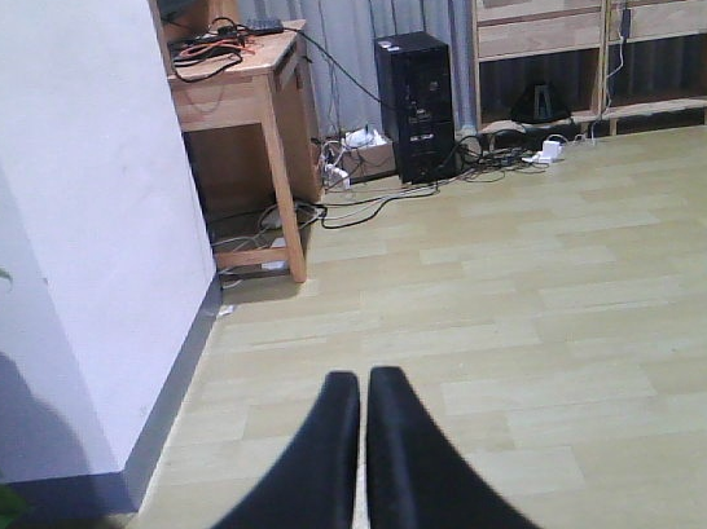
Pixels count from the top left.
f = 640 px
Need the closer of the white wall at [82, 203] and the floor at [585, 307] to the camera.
I'd say the white wall.
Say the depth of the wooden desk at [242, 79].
Roughly 190.1 cm from the viewpoint.
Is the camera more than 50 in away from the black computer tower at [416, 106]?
Yes
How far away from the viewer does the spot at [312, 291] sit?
That's 212.4 cm.
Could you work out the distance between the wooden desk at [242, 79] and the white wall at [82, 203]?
roughly 79.2 cm
